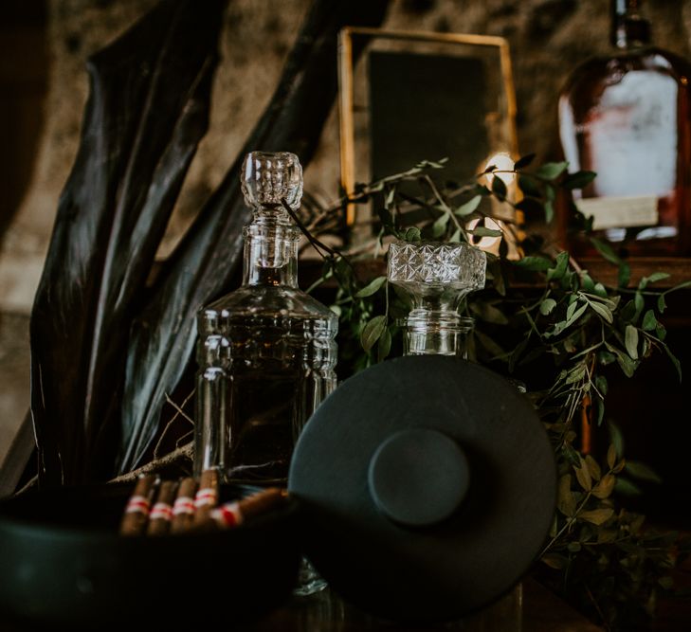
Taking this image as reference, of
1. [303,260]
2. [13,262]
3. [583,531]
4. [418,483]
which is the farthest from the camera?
[13,262]

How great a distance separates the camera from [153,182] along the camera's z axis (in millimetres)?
896

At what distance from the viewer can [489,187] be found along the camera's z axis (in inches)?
38.1

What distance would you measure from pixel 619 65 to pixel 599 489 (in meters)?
0.54

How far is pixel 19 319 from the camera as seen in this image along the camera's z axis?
1089 millimetres

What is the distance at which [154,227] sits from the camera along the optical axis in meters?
0.87

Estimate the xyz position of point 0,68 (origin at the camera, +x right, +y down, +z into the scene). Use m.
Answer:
(-0.53, -0.38, 1.17)

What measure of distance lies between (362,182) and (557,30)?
1.51 feet

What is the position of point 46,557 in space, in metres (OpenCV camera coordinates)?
(-0.17, 0.14, 0.44)

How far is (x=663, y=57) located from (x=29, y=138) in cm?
90

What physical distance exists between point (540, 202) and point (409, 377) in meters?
0.38

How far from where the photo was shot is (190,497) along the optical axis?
0.55 metres

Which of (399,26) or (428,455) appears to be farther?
(399,26)

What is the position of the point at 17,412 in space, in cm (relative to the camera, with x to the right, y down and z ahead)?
(-42, 12, 96)

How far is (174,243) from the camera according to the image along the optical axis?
1.12m

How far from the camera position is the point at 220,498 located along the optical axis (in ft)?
1.91

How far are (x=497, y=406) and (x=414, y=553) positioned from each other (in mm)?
126

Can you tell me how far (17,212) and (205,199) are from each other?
29 cm

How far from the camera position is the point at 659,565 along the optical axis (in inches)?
31.2

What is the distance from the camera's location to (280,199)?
0.70m

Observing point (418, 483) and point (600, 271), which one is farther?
point (600, 271)

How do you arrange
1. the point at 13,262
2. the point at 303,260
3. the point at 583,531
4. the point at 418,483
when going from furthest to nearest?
1. the point at 13,262
2. the point at 303,260
3. the point at 583,531
4. the point at 418,483

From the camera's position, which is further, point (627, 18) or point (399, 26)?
point (399, 26)
